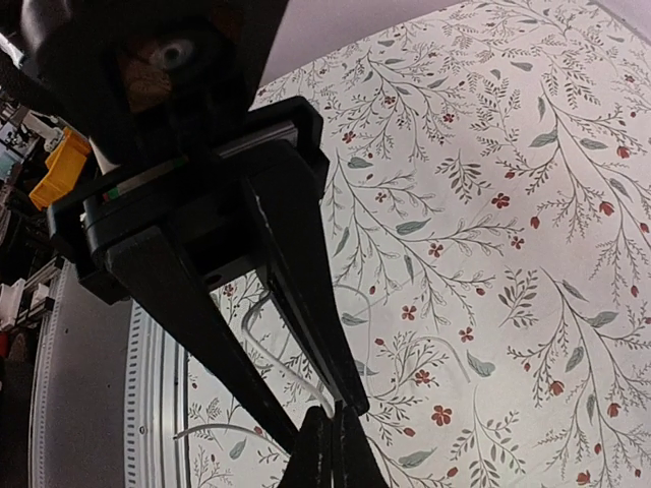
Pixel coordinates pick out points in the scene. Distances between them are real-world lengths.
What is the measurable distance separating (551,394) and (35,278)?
1.12 m

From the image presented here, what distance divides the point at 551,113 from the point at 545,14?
0.751 ft

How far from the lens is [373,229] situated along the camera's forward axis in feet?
1.14

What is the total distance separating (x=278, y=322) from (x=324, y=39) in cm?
50.9

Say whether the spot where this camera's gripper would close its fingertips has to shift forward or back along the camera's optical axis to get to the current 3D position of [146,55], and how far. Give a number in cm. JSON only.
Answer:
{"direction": "back", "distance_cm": 5.0}

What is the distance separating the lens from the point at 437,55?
0.42 meters

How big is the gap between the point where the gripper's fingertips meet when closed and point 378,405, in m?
0.20

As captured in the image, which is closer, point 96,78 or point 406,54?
point 96,78

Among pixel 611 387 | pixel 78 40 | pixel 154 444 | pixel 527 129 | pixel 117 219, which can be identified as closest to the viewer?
pixel 78 40

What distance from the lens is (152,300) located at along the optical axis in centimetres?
8.6

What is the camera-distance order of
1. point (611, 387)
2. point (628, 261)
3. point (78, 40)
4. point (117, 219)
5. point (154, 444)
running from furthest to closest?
point (154, 444) > point (628, 261) > point (611, 387) > point (117, 219) > point (78, 40)

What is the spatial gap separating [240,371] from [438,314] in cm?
22.5

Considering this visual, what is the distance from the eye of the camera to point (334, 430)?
0.261 ft

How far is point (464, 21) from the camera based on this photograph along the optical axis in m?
0.44

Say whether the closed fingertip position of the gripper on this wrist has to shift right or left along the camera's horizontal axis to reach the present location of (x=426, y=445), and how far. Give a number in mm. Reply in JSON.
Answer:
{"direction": "right", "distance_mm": 77}

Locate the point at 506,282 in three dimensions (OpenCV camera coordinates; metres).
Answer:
(0.150, 0.034, 0.264)

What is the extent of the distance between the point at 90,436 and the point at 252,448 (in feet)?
1.10

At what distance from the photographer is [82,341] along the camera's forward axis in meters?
0.51

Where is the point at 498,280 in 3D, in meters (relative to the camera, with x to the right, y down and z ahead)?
(0.145, 0.032, 0.267)

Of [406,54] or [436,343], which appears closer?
[436,343]

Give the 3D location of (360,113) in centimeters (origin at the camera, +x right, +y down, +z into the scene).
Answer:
(4.4, -16.9, 43.5)

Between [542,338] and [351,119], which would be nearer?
[542,338]

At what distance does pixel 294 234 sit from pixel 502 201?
0.862 ft

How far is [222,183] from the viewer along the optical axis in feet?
0.32

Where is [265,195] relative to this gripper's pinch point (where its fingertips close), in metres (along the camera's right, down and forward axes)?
(-0.019, -0.066, 0.007)

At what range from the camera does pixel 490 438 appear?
0.702ft

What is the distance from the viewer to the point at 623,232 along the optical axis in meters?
0.23
